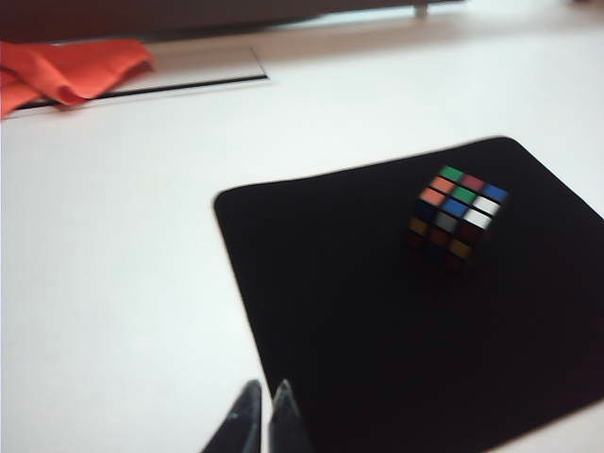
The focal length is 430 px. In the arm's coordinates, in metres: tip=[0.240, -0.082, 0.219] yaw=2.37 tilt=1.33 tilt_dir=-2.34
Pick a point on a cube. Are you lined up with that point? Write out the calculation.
Cube: at (456, 216)
Where the gripper would land if lowered straight down: below the picture
Error right in the picture ≈ 0.125 m
Error up in the picture ≈ 0.212 m
Picture right, in the arm's axes = (cos(yaw), sin(yaw)) = (cos(2.37), sin(2.37)) = (-0.717, 0.697)
Picture up, in the arm's axes = (-sin(yaw), cos(yaw)) = (-0.697, -0.717)
Move = error right × picture right + error up × picture up = 0.125 × (-0.717, 0.697) + 0.212 × (-0.697, -0.717) = (-0.237, -0.065) m
Goal = tip + move = (0.240, -0.082) + (-0.237, -0.065) = (0.003, -0.147) m
Distance to move = √((-0.237)² + (-0.065)²) = 0.246 m
Lined up (within 0.02 m)? 0.246 ≥ 0.02, so no
